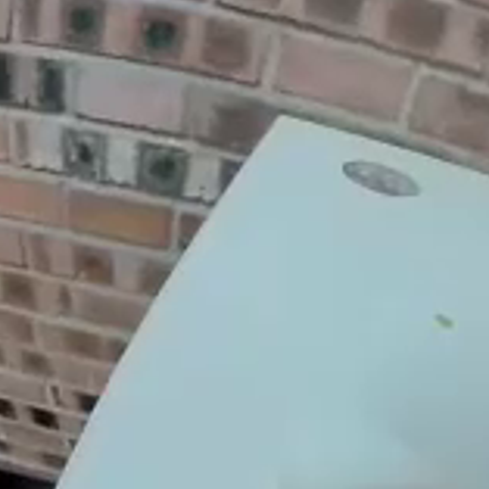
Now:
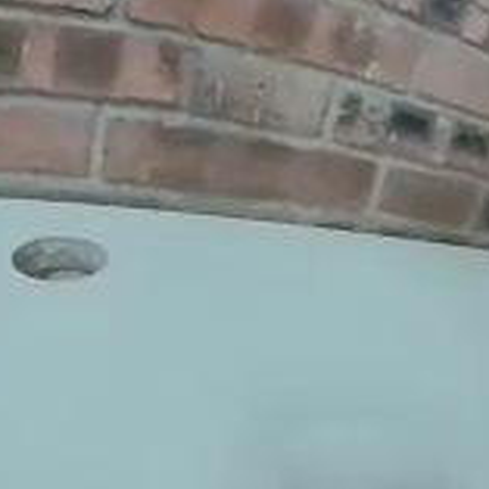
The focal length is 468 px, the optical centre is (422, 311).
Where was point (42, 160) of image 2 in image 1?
[359, 100]
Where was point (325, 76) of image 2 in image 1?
out of view
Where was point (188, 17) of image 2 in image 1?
out of view
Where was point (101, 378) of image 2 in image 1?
[438, 272]
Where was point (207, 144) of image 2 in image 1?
out of view
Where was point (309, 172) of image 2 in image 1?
out of view
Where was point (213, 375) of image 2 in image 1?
out of view
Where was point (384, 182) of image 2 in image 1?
out of view
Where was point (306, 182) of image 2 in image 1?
out of view
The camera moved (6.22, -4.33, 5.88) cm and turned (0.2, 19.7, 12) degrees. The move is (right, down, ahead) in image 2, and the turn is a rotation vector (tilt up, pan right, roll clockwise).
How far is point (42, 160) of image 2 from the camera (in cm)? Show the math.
Same point in image 1: (359, 100)
Lens distortion: too large to triangulate
Depth by eye ≈ 28.4 cm
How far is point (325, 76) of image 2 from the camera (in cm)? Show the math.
Same point in image 1: out of view, so can't triangulate
Depth by eye ≈ 35.8 cm
